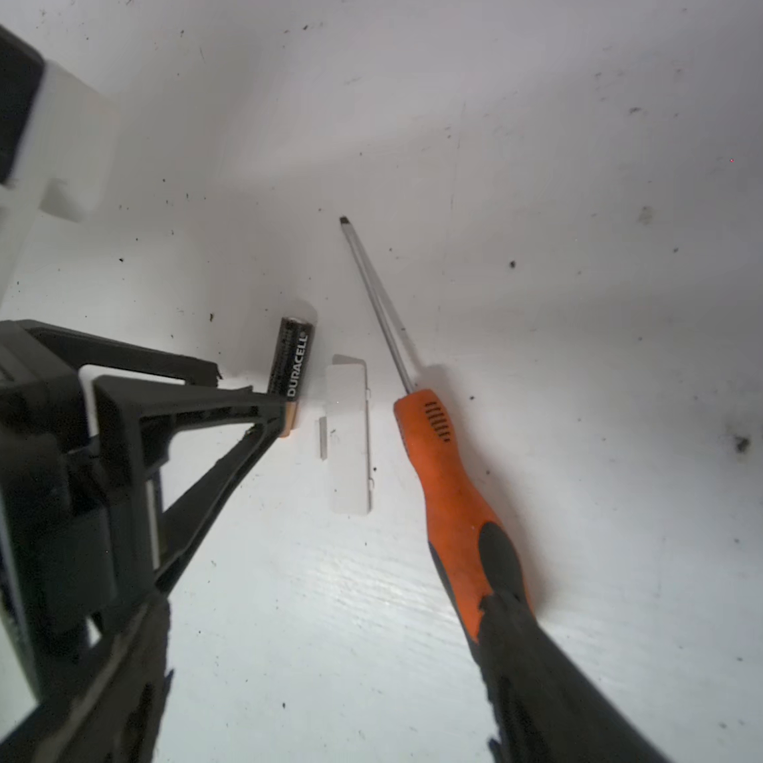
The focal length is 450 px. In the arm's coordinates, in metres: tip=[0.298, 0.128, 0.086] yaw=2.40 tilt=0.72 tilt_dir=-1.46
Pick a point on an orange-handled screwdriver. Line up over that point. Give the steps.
Orange-handled screwdriver: pixel (478, 561)
Where the gripper would land: (422, 525)
Offset right in the image ≈ 0.019 m
Offset up in the image ≈ -0.006 m
Image right, in the arm's axes = (cos(yaw), sin(yaw)) = (cos(2.40), sin(2.40)) = (-0.737, 0.675)
Image up, in the arm's axes = (-sin(yaw), cos(yaw)) = (-0.675, -0.737)
Move = offset right × image right + offset up × image up = 0.019 × (-0.737, 0.675) + (-0.006) × (-0.675, -0.737) = (-0.010, 0.017) m
New position = tip + move = (0.298, 0.128) + (-0.010, 0.017) = (0.288, 0.145) m
Length of the move = √((-0.010)² + 0.017²) = 0.01972 m
Lined up before moving (within 0.02 m)? 0.01972 < 0.02, so yes
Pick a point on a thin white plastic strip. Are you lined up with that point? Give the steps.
Thin white plastic strip: pixel (344, 376)
Where the gripper would land: (422, 525)
Offset right in the image ≈ -0.043 m
Offset up in the image ≈ 0.044 m
Image right, in the arm's axes = (cos(yaw), sin(yaw)) = (cos(2.40), sin(2.40)) = (-0.737, 0.675)
Image up, in the arm's axes = (-sin(yaw), cos(yaw)) = (-0.675, -0.737)
Move = offset right × image right + offset up × image up = -0.043 × (-0.737, 0.675) + 0.044 × (-0.675, -0.737) = (0.002, -0.061) m
New position = tip + move = (0.298, 0.128) + (0.002, -0.061) = (0.300, 0.067) m
Length of the move = √(0.002² + (-0.061)²) = 0.061 m
Lined up (within 0.02 m)? 0.061 ≥ 0.02, so no
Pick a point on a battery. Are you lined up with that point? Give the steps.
Battery: pixel (296, 329)
Where the gripper would land: (422, 525)
Offset right in the image ≈ -0.061 m
Offset up in the image ≈ 0.062 m
Image right, in the arm's axes = (cos(yaw), sin(yaw)) = (cos(2.40), sin(2.40)) = (-0.737, 0.675)
Image up, in the arm's axes = (-sin(yaw), cos(yaw)) = (-0.675, -0.737)
Move = offset right × image right + offset up × image up = -0.061 × (-0.737, 0.675) + 0.062 × (-0.675, -0.737) = (0.003, -0.087) m
New position = tip + move = (0.298, 0.128) + (0.003, -0.087) = (0.301, 0.041) m
Length of the move = √(0.003² + (-0.087)²) = 0.087 m
Lined up (within 0.02 m)? 0.087 ≥ 0.02, so no
